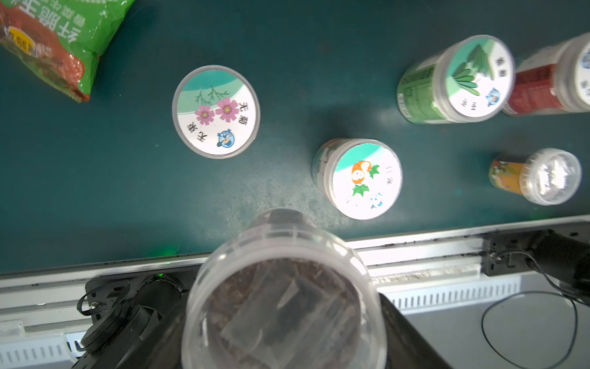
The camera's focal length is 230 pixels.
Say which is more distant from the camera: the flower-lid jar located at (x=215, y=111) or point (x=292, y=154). point (x=292, y=154)
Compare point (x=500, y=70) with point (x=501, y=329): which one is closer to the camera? point (x=500, y=70)
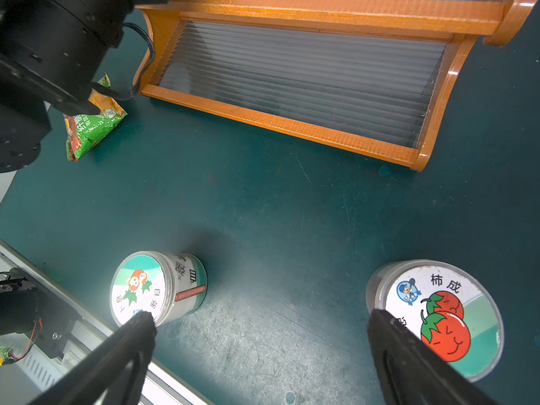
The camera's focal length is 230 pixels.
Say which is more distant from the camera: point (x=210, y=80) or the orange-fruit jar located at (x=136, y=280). point (x=210, y=80)
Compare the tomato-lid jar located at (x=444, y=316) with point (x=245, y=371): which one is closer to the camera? the tomato-lid jar located at (x=444, y=316)
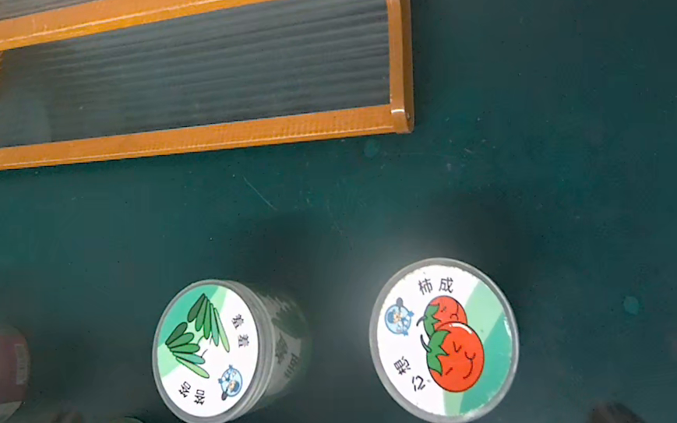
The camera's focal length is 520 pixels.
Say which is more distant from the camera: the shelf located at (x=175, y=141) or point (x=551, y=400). the shelf located at (x=175, y=141)
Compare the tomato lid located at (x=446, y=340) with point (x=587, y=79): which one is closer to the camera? the tomato lid located at (x=446, y=340)
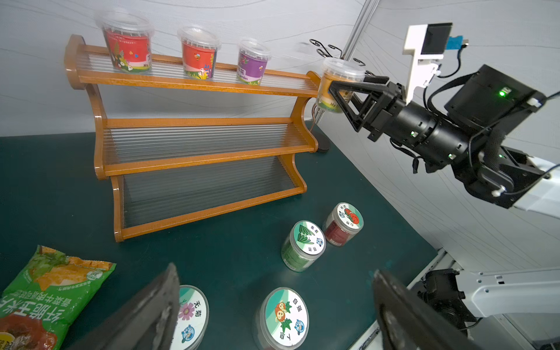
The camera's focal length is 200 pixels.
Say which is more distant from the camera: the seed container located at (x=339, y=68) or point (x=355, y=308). point (x=355, y=308)
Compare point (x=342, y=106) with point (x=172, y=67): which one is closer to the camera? point (x=342, y=106)
